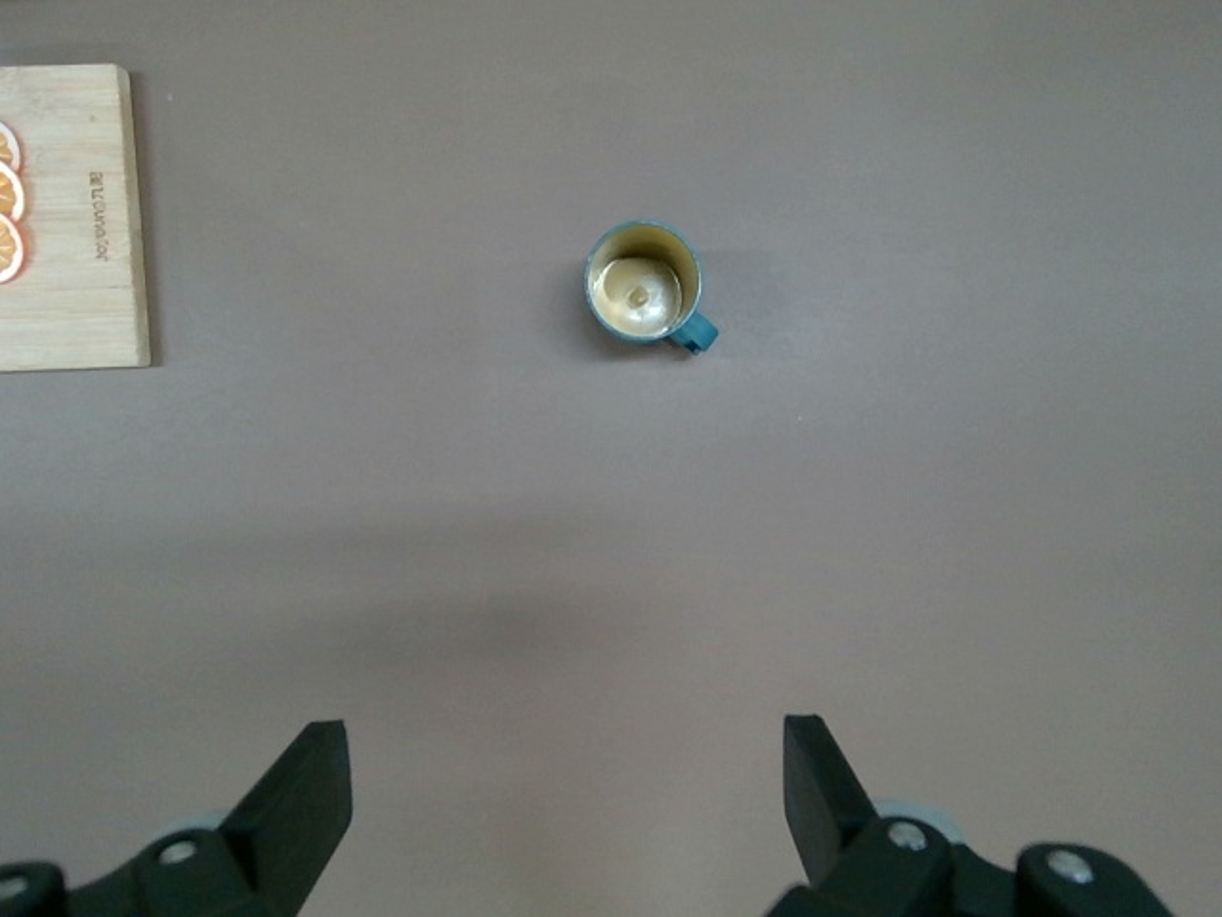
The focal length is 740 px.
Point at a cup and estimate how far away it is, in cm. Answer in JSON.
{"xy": [642, 272], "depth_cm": 59.3}
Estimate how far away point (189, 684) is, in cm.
63.1
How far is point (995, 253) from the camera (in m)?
0.60
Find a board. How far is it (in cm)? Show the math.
Position in the image: (73, 306)
Endpoints: (75, 65), (75, 367)
Apparent size = 367 − 65 = 302 px
Physical size ≈ 23.9 cm
Distance from the camera = focal length × physical size / apparent size = 740 × 23.9 / 302 = 58.6 cm
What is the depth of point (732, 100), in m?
0.59
